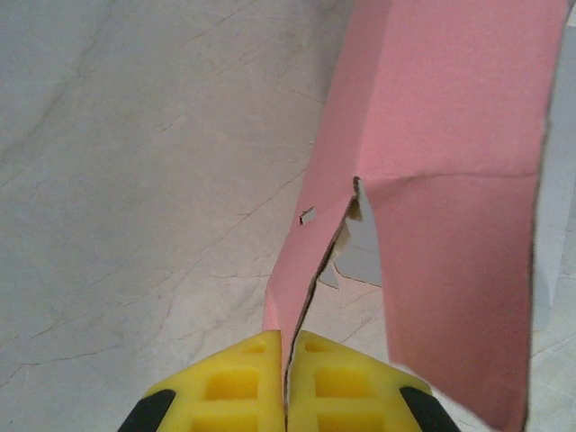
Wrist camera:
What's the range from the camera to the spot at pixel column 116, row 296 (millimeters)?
~222 millimeters
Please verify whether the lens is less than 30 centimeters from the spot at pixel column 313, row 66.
yep
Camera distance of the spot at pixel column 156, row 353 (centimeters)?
~21.8 centimeters
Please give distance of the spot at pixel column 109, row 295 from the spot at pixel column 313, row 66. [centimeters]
~20.2 centimeters
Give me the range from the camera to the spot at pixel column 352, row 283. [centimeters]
~22.4 centimeters
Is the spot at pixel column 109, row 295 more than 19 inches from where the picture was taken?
nope
